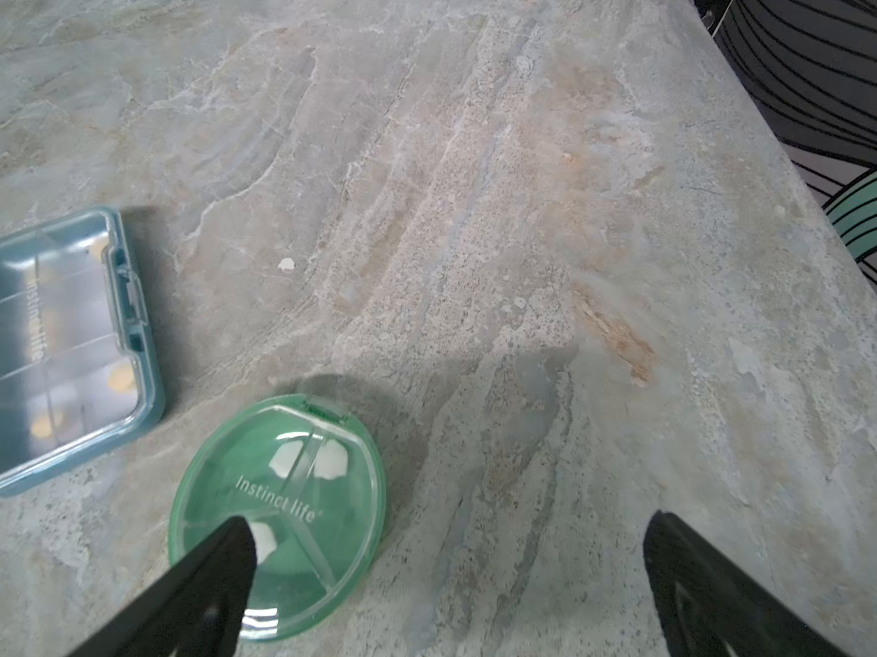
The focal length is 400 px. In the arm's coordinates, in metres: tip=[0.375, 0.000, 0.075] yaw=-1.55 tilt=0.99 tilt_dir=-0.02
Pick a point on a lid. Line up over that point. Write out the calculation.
Lid: at (289, 468)
Going straight down, the gripper lands at: (430, 545)
Gap right in the picture ~ -0.055 m
Gap up in the picture ~ 0.022 m
Picture right, in the arm's axes = (cos(yaw), sin(yaw)) = (cos(-1.55), sin(-1.55)) = (0.021, -1.000)
Picture up, in the arm's axes = (-sin(yaw), cos(yaw)) = (1.000, 0.021)
Move = gap right * picture right + gap up * picture up = -0.055 * (0.021, -1.000) + 0.022 * (1.000, 0.021) = (0.021, 0.055) m
Goal = tip + move = (0.375, 0.000) + (0.021, 0.055) = (0.396, 0.055) m
Length of the move = sqrt(0.021**2 + 0.055**2) = 0.059 m
Already lined up (within 0.02 m)? 0.059 >= 0.02, so no
